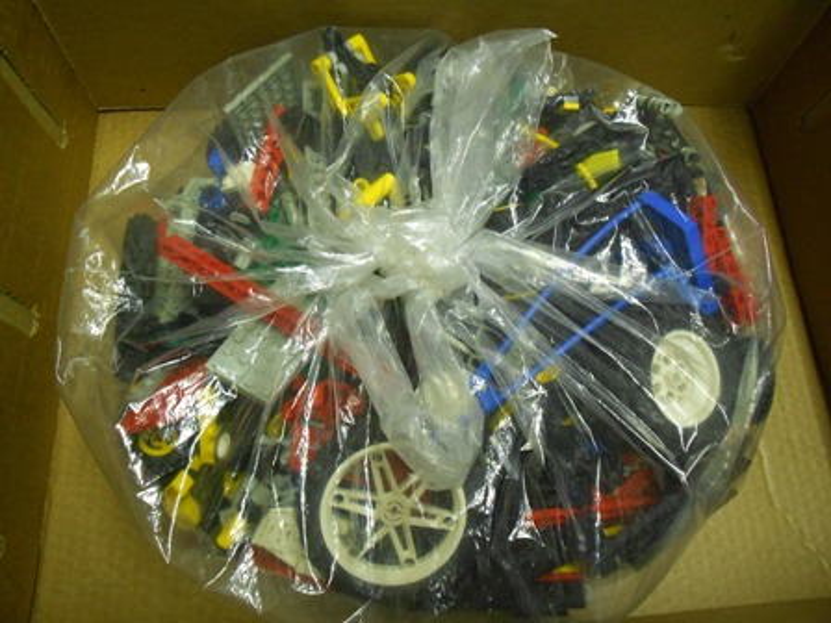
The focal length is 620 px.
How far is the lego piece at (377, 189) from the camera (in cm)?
29.7
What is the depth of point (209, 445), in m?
0.27
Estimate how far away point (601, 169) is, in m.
0.31
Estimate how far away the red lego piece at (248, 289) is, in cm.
28.4
